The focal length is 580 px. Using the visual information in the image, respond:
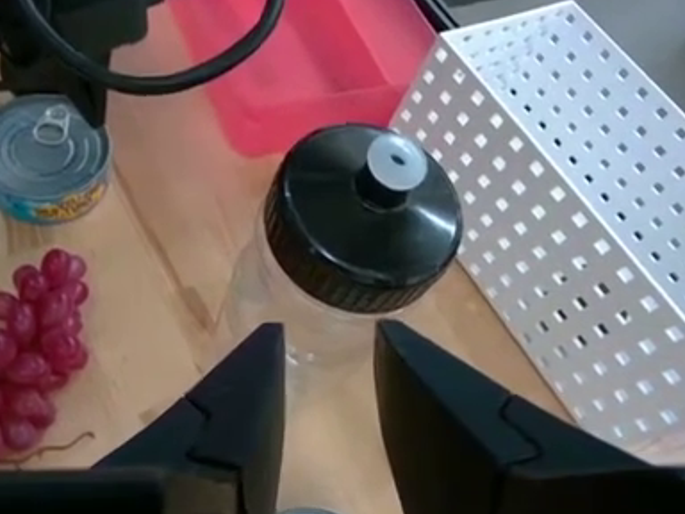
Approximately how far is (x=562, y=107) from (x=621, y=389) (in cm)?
23.7

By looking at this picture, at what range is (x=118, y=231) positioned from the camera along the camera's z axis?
384 mm

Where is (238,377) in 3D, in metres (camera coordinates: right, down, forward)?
(-0.014, 0.017, 0.079)

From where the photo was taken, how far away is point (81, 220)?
0.379 metres

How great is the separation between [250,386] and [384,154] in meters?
0.118

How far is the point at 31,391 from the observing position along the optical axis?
0.943 ft

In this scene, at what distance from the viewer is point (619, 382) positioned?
37.7 centimetres

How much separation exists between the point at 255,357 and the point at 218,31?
479mm

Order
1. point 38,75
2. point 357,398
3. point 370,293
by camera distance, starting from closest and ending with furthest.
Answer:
point 370,293
point 38,75
point 357,398

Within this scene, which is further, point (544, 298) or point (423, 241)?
point (544, 298)

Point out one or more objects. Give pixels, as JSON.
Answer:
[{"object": "clear bottle", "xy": [354, 231]}]

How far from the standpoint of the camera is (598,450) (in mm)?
65

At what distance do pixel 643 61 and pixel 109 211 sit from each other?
2.457 metres

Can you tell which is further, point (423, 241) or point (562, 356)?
point (562, 356)

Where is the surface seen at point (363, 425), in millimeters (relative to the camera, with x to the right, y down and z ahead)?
(12, 107, 373)

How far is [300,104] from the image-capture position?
1.335 feet

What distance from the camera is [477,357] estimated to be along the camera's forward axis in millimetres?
424

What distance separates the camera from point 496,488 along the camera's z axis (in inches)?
2.45
